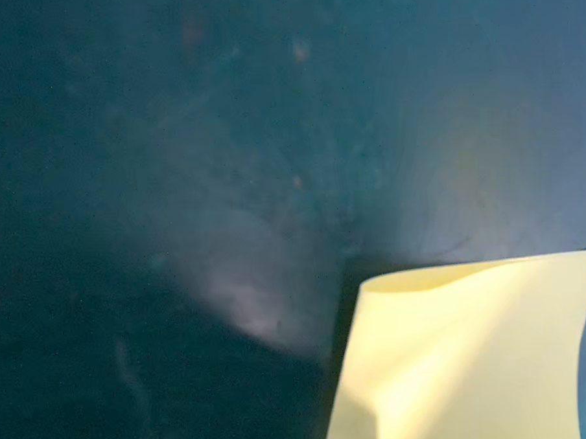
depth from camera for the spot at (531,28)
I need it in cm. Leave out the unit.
8.6
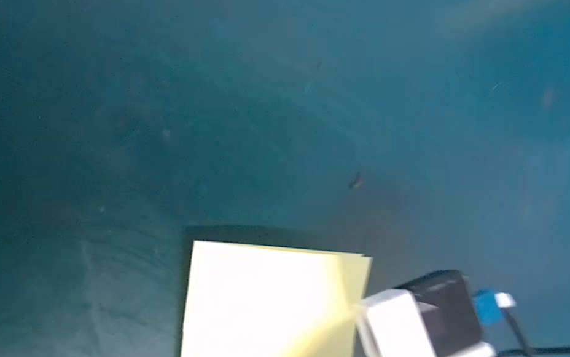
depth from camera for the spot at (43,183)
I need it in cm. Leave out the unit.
14.9
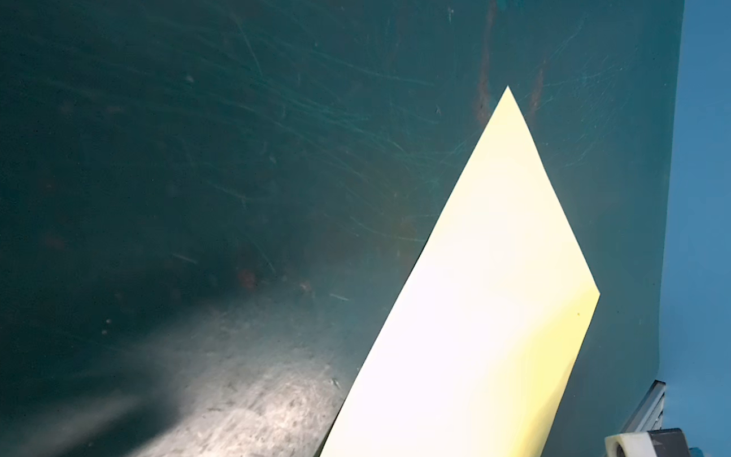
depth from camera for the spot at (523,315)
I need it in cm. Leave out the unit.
21.6
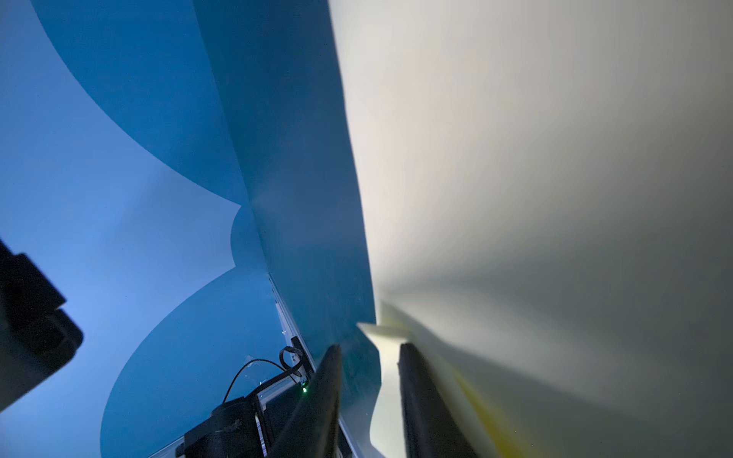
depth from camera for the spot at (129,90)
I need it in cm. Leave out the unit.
39.8
